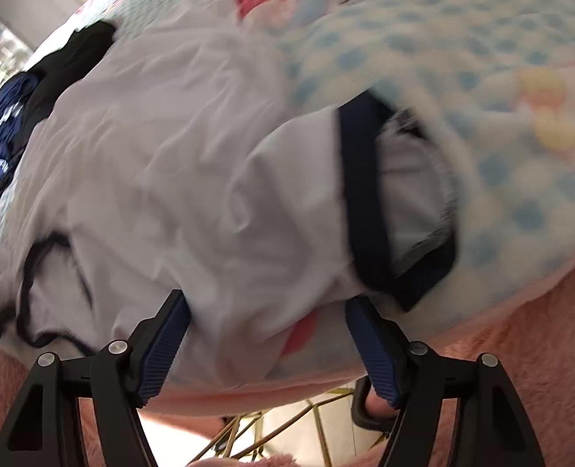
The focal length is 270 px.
Can you tell how far the surface at (272, 81) is from the camera?
=> Roughly 129 mm.
Need the closer of the surface at (299, 216) and the surface at (184, 413) to the camera.
=> The surface at (299, 216).
quick check: the surface at (318, 27) or the surface at (301, 303) closer to cam?
=> The surface at (301, 303).
From this vantage point, how far off is the surface at (391, 338)?
=> Roughly 78 mm.
What is the distance between the camera and the surface at (224, 149)?
=> Roughly 113 mm.
